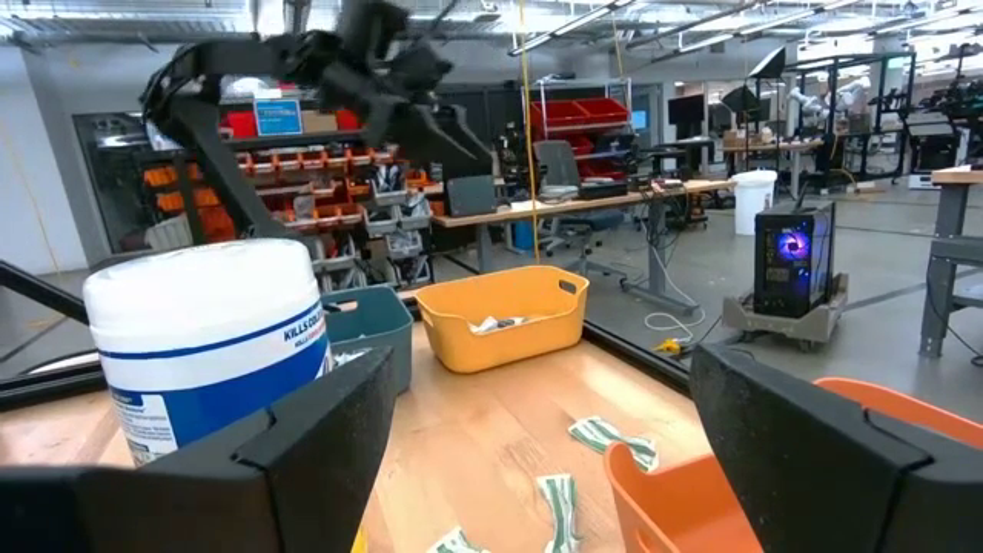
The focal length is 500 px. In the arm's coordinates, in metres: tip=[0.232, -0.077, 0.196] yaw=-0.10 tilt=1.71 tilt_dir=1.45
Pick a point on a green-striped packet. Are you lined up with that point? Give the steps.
Green-striped packet: at (592, 430)
Going straight down, the gripper lands: below the picture
Gap right in the picture ≈ 0.057 m
Gap up in the picture ≈ 0.296 m
Picture right, in the arm's axes = (cos(yaw), sin(yaw)) = (cos(-0.10), sin(-0.10)) = (0.995, -0.100)
Picture up, in the arm's axes = (-sin(yaw), cos(yaw)) = (0.100, 0.995)
Move = gap right * picture right + gap up * picture up = 0.057 * (0.995, -0.100) + 0.296 * (0.100, 0.995) = (0.086, 0.289) m
Goal = tip + move = (0.232, -0.077) + (0.086, 0.289) = (0.318, 0.212) m
Distance to move = sqrt(0.086^2 + 0.289^2) = 0.302 m
Lined up (within 0.02 m)? 0.302 >= 0.02, so no
